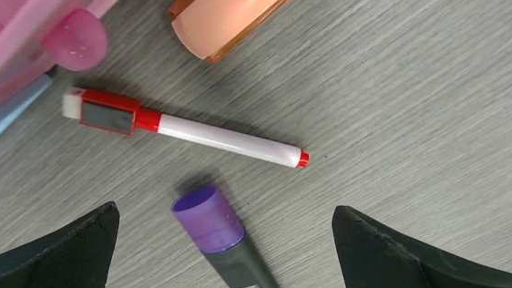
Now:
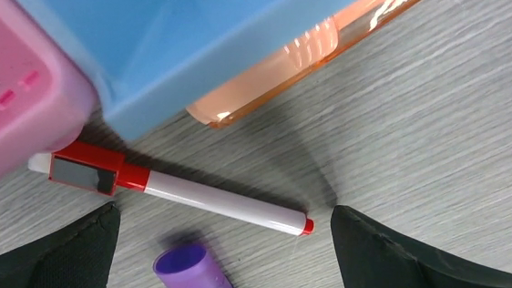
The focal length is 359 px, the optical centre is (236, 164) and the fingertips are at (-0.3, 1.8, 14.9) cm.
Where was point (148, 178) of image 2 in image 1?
[161, 118]
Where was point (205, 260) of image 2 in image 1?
[215, 196]
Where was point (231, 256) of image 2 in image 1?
[241, 200]
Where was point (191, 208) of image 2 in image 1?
[200, 149]
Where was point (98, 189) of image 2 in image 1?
[120, 130]
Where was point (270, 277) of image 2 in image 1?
[278, 222]
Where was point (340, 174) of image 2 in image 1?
[326, 107]
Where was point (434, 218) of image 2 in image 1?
[421, 146]
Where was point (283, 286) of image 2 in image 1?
[293, 231]
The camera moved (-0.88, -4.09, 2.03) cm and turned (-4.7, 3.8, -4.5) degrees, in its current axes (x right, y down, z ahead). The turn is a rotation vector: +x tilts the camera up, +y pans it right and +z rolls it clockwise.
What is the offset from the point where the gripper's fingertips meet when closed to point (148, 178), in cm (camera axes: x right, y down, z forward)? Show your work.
Same point in image 1: (161, 118)
Lens distortion: small
With the camera's turn undone = (161, 118) rotated by (4.7, -3.8, 4.5) degrees = (140, 80)
Disparity in y = 80 - 178 = -98 px
Pixels from centre = 80 - 164 = -84 px
Depth = (focal length · move down - pixels from centre · move ahead) / disparity = (359 · (-4.09) - (-84) · 2.03) / (-98) = (-1468.31 - (-170.52)) / (-98) = -1297.79 / (-98) = 13.2 cm
Right of the camera = (x - centre x) · depth / focal length = (148 - 236) · 13.2 / 359 = -3.2 cm
Down from the camera = (y - centre y) · depth / focal length = (178 - 164) · 13.2 / 359 = 0.5 cm
Offset = (right, down, depth) - fingertips = (-3.2, 0.5, 13.2) - (-0.3, 1.8, 14.9) = (-2.9, -1.3, -1.7) cm
If I closed now, would that point be between the fingertips? no
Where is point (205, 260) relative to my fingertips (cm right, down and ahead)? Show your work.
Same point in image 1: (215, 196)
Lens distortion: small
With the camera's turn undone = (215, 196) rotated by (4.7, -3.8, 4.5) degrees = (190, 164)
Disparity in y = 164 - 260 = -96 px
Pixels from centre = 164 - 164 = 0 px
Depth = (focal length · move down - pixels from centre · move ahead) / disparity = (359 · (-4.09) - 0 · 2.03) / (-96) = (-1468.31 - 0) / (-96) = -1468.31 / (-96) = 15.3 cm
Right of the camera = (x - centre x) · depth / focal length = (205 - 236) · 15.3 / 359 = -1.3 cm
Down from the camera = (y - centre y) · depth / focal length = (260 - 164) · 15.3 / 359 = 4.1 cm
Offset = (right, down, depth) - fingertips = (-1.3, 4.1, 15.3) - (-0.3, 1.8, 14.9) = (-1.0, 2.3, 0.4) cm
If I closed now, would that point be between the fingertips? maybe
